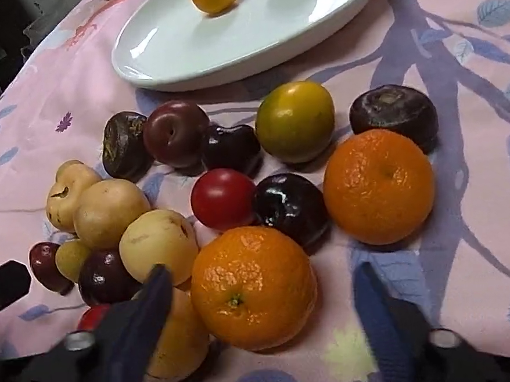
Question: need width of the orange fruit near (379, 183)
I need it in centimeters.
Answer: 4.4 centimetres

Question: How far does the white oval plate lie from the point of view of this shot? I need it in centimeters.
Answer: 30.8 centimetres

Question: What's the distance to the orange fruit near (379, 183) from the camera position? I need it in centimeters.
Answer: 12.4 centimetres

